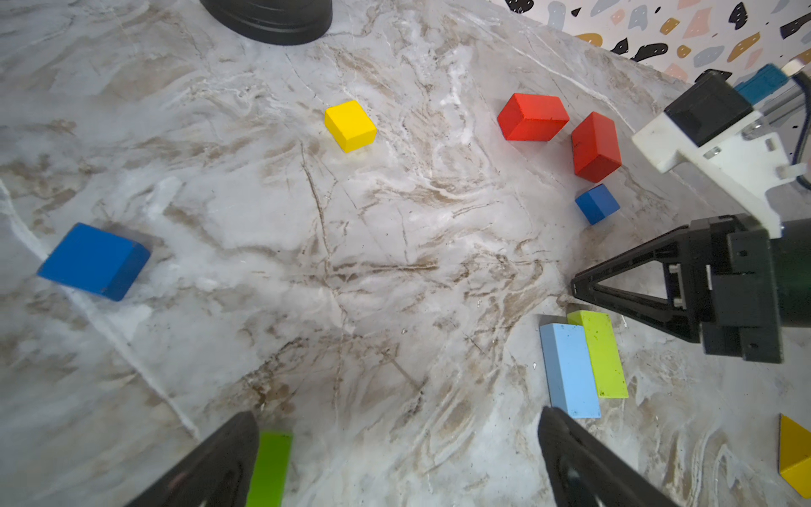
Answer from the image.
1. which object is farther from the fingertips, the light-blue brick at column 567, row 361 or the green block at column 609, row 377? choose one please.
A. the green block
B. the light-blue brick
A
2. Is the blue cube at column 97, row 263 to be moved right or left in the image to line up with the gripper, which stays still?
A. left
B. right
B
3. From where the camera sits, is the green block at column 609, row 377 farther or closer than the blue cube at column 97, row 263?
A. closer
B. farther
B
